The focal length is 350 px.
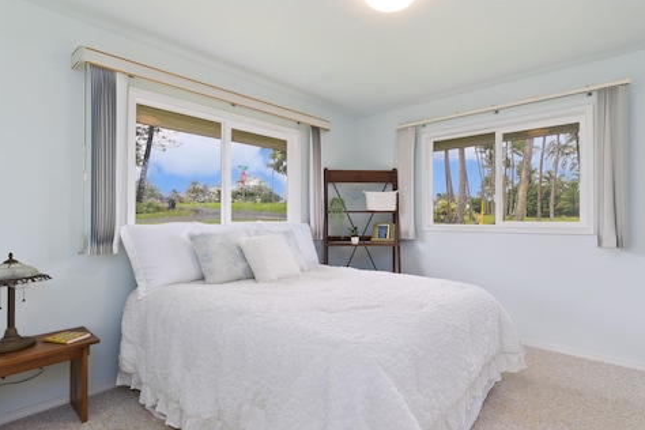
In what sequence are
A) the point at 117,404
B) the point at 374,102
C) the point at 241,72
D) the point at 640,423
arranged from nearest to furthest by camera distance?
the point at 640,423 → the point at 117,404 → the point at 241,72 → the point at 374,102

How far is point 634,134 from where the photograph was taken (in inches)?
96.5

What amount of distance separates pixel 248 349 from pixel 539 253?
2697 mm

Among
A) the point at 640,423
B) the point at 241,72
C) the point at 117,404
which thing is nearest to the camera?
the point at 640,423

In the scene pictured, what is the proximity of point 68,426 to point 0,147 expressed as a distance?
1660 mm

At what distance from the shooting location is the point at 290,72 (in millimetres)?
3225

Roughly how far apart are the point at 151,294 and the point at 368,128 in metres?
3.09

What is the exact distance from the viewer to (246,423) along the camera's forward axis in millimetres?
1463

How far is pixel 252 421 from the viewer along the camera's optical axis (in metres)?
1.44

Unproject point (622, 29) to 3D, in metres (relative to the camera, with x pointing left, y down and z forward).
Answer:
(-2.09, -1.29, 2.19)

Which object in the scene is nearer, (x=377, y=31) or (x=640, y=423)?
(x=640, y=423)

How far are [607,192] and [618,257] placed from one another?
1.78 feet

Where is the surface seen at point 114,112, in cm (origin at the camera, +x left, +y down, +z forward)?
(140, -70, 261)

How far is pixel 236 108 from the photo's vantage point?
337cm

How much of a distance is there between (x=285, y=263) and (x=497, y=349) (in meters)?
1.62

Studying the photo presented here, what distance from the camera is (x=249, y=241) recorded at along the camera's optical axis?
2.72 metres

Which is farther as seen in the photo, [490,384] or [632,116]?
[632,116]

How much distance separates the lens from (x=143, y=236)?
2583 mm

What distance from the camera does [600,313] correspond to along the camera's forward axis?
2.59 m

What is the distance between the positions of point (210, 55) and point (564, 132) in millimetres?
3109

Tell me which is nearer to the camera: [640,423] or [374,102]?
[640,423]

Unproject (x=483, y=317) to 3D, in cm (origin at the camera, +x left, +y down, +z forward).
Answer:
(-97, 62, 196)

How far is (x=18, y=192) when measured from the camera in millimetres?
2328
